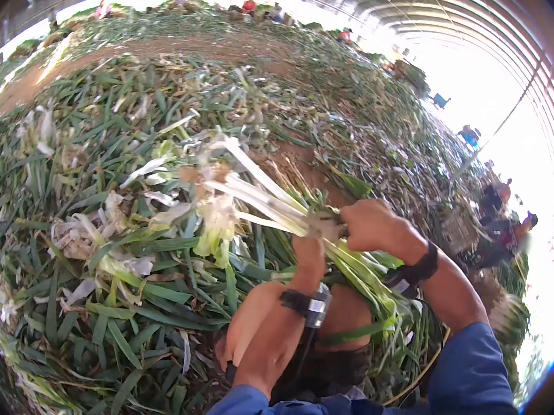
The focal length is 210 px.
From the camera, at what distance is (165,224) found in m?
0.541

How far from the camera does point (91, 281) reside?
448mm

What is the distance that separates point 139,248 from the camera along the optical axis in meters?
0.566

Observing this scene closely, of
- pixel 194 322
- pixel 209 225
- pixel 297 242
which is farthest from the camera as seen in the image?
pixel 194 322

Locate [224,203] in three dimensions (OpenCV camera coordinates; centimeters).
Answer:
(-13.6, -1.2, 53.9)

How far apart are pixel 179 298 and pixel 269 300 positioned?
38.9cm

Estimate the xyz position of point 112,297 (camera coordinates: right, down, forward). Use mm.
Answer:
(-497, 275, 460)

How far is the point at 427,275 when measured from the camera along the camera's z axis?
0.260 metres

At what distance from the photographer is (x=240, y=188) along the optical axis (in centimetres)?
50.0

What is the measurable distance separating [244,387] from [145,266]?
0.487 meters

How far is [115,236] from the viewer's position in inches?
20.75

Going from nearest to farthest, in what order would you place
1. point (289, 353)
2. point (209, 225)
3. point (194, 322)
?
1. point (289, 353)
2. point (209, 225)
3. point (194, 322)

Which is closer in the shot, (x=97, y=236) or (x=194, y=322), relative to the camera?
(x=97, y=236)

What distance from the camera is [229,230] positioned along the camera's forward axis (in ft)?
2.182

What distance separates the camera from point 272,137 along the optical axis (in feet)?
4.729

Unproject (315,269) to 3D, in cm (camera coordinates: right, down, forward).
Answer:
(7.9, 12.5, 41.1)

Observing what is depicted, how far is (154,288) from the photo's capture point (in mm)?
553

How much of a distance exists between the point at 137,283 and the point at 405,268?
0.684 metres

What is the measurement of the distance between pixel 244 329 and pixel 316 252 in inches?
8.89

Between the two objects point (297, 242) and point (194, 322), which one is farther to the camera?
point (194, 322)

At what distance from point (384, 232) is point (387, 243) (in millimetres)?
19

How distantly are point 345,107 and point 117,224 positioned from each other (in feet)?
8.295

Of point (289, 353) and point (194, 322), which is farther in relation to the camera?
point (194, 322)
